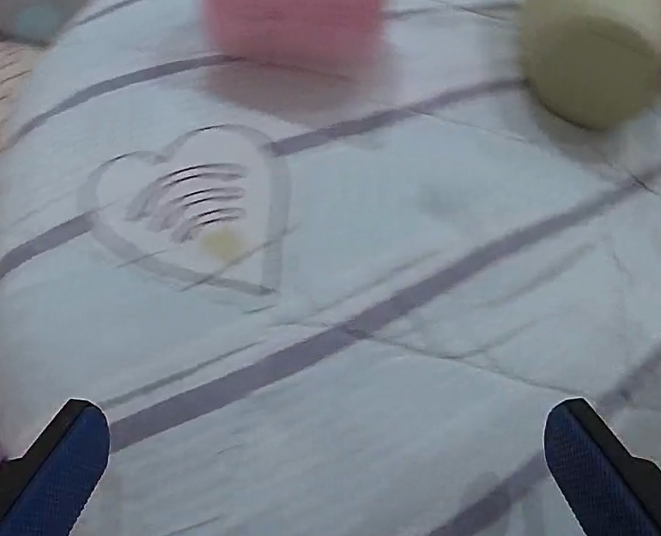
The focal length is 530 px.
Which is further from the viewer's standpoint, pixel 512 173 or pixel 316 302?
pixel 512 173

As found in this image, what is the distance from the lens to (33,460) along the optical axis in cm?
8.2

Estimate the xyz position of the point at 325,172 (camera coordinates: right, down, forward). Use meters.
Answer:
(-0.002, -0.031, 0.172)

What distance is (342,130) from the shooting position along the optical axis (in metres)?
0.184

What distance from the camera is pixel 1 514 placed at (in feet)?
0.216

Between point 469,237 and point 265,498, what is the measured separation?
0.100m

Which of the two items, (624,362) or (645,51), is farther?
(645,51)

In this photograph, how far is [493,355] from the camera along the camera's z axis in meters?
0.143

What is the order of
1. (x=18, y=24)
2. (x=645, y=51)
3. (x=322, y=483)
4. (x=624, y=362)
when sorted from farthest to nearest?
(x=18, y=24) → (x=645, y=51) → (x=624, y=362) → (x=322, y=483)

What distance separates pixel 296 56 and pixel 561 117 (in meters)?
0.116

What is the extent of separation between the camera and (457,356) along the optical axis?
0.141m

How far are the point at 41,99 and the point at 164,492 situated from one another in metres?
0.160

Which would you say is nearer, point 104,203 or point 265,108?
point 104,203

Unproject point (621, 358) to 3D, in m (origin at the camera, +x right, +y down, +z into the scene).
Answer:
(0.091, 0.029, 0.146)

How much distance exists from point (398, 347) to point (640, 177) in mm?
138

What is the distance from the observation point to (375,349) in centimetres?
14.0

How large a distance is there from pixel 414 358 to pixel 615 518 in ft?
0.238

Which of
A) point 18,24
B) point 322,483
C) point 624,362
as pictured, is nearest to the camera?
point 322,483

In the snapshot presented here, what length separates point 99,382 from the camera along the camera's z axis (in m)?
0.128

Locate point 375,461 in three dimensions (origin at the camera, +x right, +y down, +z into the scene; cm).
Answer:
(1.1, 4.8, 12.4)

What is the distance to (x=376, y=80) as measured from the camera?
0.202 m

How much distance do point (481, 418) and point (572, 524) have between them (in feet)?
0.130

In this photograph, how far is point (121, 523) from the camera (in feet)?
0.369
